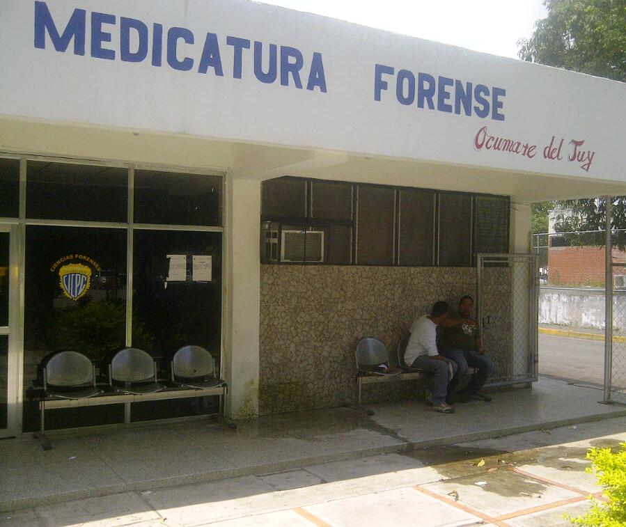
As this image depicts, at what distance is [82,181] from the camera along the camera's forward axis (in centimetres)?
729

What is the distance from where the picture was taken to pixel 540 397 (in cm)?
988

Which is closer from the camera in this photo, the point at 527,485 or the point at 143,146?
the point at 527,485

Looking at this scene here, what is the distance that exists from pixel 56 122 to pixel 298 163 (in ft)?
7.85

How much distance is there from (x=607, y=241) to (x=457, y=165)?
10.1ft

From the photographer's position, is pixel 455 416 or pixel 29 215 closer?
pixel 29 215

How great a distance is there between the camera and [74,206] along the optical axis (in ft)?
23.8

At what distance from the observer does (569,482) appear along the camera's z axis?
20.3 feet

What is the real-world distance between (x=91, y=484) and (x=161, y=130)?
2.99 metres

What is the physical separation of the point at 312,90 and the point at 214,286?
2.80 metres

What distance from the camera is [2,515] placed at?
514 centimetres

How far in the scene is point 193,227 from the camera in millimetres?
7922

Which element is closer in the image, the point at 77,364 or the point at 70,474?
the point at 70,474

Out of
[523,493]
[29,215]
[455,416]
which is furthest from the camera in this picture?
[455,416]

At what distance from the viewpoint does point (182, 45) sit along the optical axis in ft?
18.7

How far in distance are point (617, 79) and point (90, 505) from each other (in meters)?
15.0

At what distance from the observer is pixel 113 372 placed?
732cm

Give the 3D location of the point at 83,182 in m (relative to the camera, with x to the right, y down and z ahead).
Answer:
(-2.45, -0.86, 7.30)

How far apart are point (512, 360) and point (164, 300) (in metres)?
5.48

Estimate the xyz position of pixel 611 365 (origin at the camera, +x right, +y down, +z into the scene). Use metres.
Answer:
(4.15, 1.42, 9.50)

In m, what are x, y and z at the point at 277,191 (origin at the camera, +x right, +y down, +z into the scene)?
(-0.44, -0.89, 8.47)

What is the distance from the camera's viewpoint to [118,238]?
749 cm

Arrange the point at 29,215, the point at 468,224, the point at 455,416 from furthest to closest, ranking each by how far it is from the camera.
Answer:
the point at 468,224 → the point at 455,416 → the point at 29,215
